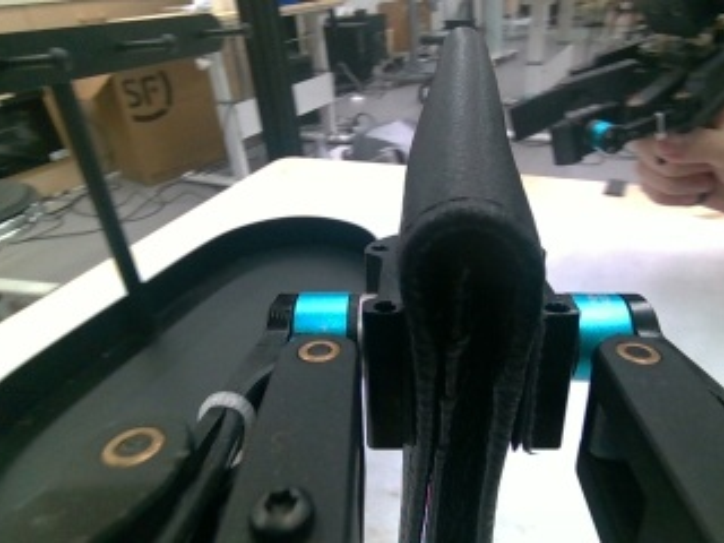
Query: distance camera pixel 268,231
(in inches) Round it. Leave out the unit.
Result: 17
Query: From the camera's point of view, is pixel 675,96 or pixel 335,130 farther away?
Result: pixel 335,130
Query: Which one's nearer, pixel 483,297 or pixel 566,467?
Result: pixel 483,297
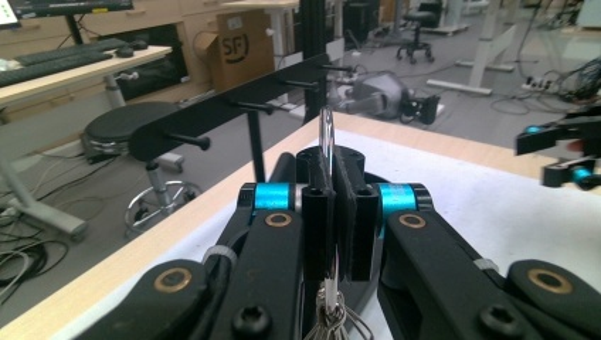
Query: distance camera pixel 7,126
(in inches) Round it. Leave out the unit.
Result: 51
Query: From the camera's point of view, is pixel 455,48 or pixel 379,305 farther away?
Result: pixel 455,48
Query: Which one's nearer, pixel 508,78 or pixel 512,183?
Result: pixel 512,183
